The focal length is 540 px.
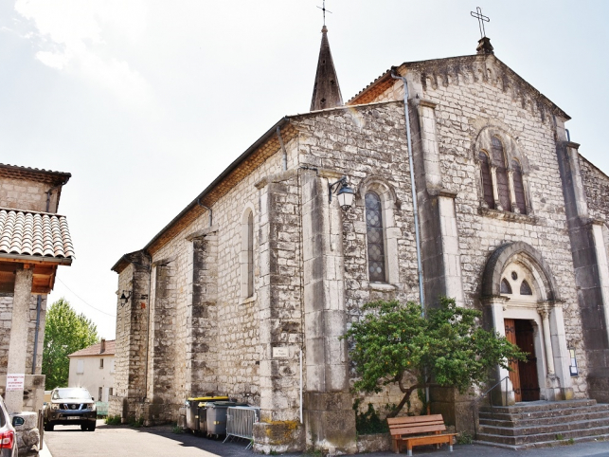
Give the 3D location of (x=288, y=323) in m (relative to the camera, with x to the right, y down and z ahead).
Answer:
(-0.33, 1.96, 11.15)

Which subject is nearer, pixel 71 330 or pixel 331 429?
pixel 331 429

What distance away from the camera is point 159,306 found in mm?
19193

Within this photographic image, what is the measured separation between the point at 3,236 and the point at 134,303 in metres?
12.9

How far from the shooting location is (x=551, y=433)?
37.7 ft

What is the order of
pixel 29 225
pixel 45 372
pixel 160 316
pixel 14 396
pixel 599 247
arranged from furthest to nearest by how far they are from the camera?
1. pixel 45 372
2. pixel 160 316
3. pixel 599 247
4. pixel 29 225
5. pixel 14 396

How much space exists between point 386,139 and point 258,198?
136 inches

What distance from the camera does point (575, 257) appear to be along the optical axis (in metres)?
15.2

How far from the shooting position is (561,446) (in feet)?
36.8

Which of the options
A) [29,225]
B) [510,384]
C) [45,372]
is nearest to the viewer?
[29,225]

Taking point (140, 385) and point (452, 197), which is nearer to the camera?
point (452, 197)

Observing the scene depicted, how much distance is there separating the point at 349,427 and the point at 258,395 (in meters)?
2.99

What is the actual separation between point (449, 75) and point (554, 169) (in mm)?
4335

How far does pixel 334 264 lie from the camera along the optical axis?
36.2 ft

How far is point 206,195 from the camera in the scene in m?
16.7

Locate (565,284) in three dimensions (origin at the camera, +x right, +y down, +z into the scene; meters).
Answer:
(7.08, 1.53, 14.89)

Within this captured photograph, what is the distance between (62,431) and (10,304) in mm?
5099

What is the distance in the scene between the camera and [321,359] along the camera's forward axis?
10593 millimetres

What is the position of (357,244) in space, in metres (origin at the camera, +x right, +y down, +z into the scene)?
(1.17, 0.34, 11.95)

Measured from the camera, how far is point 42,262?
8.15m

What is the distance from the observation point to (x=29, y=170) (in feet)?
49.0

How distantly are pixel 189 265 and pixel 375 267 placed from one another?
609 centimetres

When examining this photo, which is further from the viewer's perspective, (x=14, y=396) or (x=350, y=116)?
(x=350, y=116)
